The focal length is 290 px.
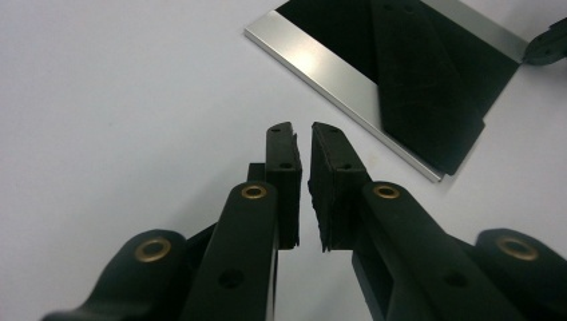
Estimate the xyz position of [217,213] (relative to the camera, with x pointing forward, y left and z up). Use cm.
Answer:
(14.8, 3.4, -2.7)

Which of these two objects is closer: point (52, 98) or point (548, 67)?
point (52, 98)

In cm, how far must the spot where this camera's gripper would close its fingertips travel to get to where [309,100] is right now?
8.6

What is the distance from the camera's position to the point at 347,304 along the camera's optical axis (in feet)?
0.447

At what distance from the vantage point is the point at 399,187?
8.0 centimetres

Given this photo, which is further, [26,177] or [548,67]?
[548,67]

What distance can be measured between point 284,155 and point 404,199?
37mm

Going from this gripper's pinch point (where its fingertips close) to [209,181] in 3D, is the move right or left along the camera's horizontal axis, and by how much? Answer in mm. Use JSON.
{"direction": "left", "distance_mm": 44}

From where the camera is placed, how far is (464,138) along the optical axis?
0.183 meters

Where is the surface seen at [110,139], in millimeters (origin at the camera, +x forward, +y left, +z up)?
(159, 96, 12)

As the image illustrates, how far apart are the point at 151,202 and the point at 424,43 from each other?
219 mm

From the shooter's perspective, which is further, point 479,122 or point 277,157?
point 479,122

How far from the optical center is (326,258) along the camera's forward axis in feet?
0.474

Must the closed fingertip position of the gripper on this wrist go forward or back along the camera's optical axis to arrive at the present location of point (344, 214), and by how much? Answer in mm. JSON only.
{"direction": "back", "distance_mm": 22}

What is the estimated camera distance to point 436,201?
0.165 meters

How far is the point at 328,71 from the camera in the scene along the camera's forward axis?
0.650ft

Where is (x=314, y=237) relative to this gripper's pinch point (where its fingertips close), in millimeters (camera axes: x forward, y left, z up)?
(40, -11, -44)

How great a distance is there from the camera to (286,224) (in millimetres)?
88

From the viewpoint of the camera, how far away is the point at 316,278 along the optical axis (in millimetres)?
140

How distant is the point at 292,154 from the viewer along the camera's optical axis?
0.092 meters

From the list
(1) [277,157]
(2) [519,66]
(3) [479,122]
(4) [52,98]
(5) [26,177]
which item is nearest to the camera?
(1) [277,157]

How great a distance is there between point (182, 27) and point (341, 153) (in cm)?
16.8

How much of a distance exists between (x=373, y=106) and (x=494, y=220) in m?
0.096

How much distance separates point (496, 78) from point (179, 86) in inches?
8.85

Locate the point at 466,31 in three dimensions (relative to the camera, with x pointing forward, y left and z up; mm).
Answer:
(234, -148, 105)

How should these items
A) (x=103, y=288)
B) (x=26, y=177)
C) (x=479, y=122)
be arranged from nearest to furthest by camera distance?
(x=103, y=288), (x=26, y=177), (x=479, y=122)

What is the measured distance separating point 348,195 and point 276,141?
32 millimetres
